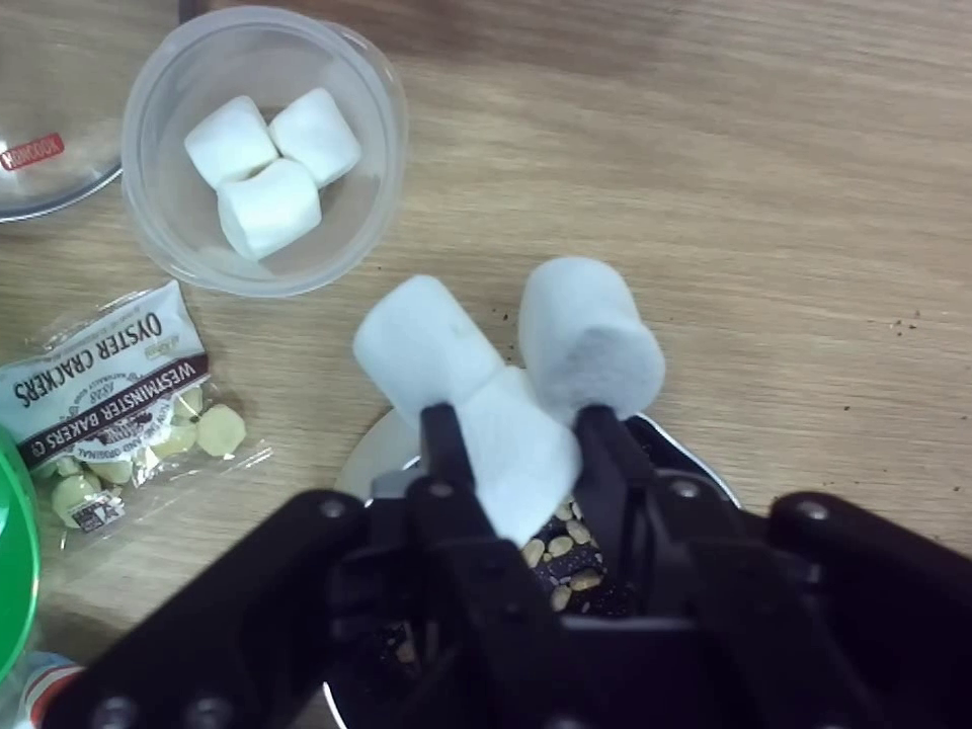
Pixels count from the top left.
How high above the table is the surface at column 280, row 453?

about 0.0 cm

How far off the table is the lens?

about 31.4 cm

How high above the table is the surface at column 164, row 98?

about 6.7 cm

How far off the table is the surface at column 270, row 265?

about 4.3 cm

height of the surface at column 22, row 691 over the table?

about 3.3 cm

